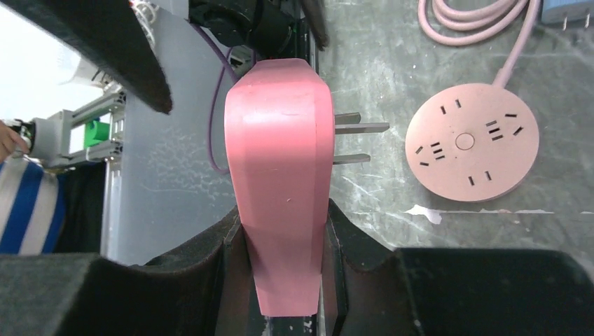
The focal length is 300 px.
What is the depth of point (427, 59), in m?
0.31
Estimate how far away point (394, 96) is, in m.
0.33
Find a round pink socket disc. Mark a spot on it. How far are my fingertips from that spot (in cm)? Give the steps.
Where the fingertips would meet: at (290, 204), depth ~ 14.9 cm
Round pink socket disc: at (471, 143), depth ~ 25.2 cm
Ahead = object depth - fingertip depth = 25.2 - 14.9 = 10.3 cm
Right of the fingertips ~ 14.6 cm
Down from the fingertips ~ -3.8 cm
Straight-line distance = sqrt(ahead**2 + right**2 + down**2) = sqrt(10.3**2 + 14.6**2 + (-3.8)**2) = 18.3 cm
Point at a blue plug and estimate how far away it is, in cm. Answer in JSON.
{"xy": [555, 15], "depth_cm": 24.4}
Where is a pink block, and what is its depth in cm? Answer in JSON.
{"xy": [279, 112], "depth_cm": 8.2}
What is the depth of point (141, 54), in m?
0.13
